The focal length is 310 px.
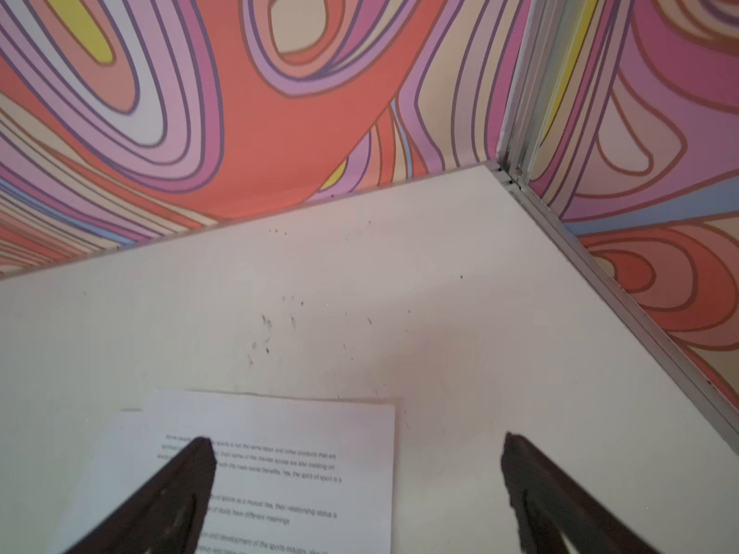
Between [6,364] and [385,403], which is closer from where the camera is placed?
[385,403]

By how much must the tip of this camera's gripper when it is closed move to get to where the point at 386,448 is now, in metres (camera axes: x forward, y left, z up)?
(0.127, -0.017, -0.064)

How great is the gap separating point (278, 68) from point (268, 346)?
27.2 centimetres

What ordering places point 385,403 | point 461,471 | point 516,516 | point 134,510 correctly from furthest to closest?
point 385,403, point 461,471, point 516,516, point 134,510

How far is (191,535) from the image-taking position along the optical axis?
0.263 ft

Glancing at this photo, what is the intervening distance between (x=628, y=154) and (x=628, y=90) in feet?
0.173

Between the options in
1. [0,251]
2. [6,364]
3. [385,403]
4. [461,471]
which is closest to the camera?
[461,471]

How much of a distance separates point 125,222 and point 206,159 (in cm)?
14.6

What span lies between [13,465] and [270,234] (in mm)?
287

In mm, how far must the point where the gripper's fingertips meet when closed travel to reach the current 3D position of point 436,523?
146

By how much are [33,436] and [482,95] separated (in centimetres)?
56.0

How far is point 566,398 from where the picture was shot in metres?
0.234

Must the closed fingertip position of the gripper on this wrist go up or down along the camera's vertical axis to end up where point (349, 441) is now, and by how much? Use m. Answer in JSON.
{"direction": "down", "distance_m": 0.062}

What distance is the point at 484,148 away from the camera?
0.444 m

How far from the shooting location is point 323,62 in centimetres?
33.0

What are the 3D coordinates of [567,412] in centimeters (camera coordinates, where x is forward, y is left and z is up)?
(22.9, -14.1, -9.1)

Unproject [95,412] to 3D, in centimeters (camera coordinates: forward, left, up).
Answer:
(25.6, 23.6, -10.9)

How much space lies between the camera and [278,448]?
228 mm

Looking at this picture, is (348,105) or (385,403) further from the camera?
(348,105)

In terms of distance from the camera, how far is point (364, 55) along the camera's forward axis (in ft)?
1.098

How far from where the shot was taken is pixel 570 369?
247 millimetres

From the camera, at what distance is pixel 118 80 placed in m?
0.301

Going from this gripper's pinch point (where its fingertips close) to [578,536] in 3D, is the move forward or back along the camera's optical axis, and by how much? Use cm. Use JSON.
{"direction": "back", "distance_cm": 2.8}

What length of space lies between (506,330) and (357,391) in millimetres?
136

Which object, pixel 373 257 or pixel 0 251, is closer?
pixel 373 257

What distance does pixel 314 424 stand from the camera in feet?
0.775

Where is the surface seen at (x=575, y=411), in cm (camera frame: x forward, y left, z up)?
(22.9, -14.6, -9.0)
